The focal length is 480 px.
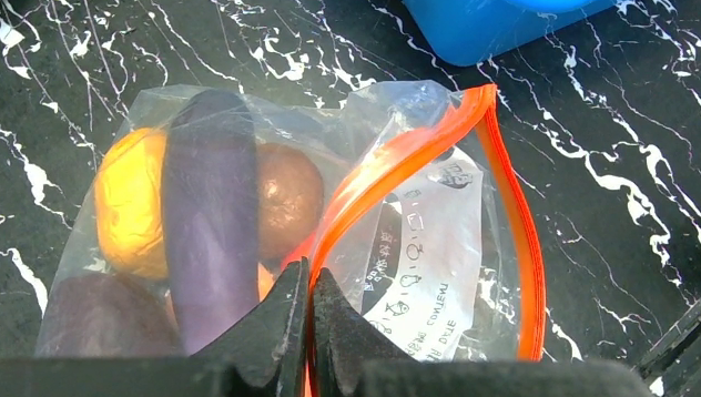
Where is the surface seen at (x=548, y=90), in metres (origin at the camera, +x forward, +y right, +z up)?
(0.391, 0.155, 0.085)

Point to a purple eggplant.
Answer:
(211, 215)

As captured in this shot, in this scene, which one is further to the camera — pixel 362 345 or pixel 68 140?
pixel 68 140

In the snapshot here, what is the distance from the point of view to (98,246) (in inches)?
11.37

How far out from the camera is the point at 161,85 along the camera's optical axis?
0.33 metres

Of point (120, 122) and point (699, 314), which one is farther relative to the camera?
point (699, 314)

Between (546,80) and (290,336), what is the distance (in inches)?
14.31

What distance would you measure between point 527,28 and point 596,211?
14.5cm

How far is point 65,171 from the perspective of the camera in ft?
0.98

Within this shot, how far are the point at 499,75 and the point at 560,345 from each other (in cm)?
20.5

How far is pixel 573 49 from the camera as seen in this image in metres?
0.41

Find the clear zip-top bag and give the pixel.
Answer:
(433, 248)

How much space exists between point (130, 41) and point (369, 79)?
174 mm

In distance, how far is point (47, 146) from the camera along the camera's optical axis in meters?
0.30

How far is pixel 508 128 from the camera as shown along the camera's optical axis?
14.74 inches

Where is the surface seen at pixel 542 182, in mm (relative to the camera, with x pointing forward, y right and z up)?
(367, 142, 12)

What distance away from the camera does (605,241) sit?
36.3cm

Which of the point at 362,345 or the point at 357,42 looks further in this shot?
the point at 357,42

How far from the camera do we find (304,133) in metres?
0.34
